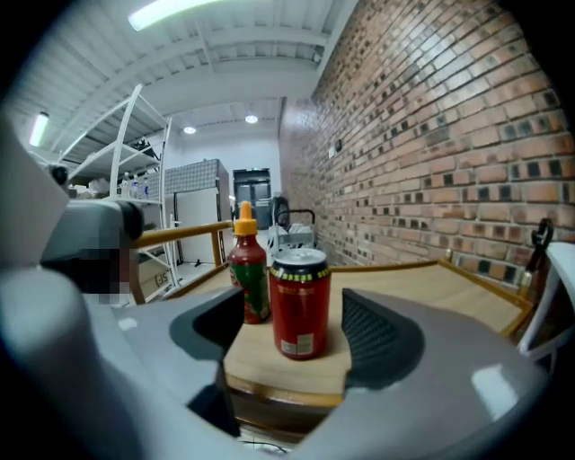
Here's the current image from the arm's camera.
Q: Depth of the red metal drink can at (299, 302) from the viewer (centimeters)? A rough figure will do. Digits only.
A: 11
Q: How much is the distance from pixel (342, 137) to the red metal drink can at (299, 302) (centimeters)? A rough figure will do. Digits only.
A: 128
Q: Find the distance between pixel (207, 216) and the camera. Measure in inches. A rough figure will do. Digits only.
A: 79
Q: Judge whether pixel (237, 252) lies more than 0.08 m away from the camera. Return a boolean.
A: true
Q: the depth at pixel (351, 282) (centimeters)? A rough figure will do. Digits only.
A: 27
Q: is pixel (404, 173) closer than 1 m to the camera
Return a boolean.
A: true
